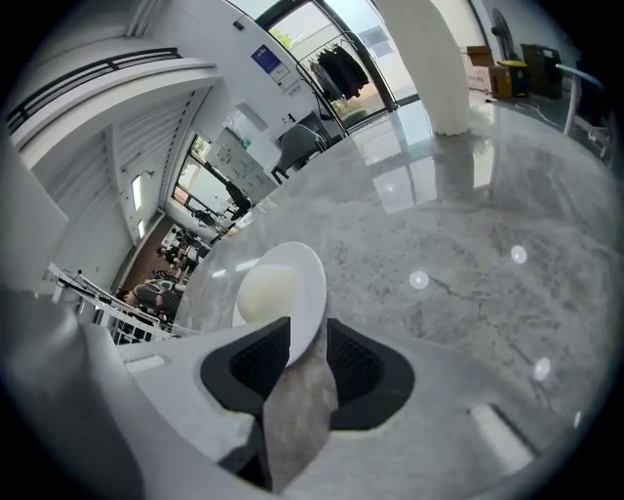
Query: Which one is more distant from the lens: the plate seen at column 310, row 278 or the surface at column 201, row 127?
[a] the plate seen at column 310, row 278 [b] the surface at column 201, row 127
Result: b
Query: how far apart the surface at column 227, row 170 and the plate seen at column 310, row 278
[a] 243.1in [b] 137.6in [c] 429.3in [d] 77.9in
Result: b
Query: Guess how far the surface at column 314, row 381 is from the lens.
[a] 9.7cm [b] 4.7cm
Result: a
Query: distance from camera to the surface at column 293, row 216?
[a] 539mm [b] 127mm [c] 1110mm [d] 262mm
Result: d
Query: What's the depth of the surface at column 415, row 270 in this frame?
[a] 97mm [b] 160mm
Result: a
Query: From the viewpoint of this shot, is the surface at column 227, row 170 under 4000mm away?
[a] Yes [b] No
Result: a
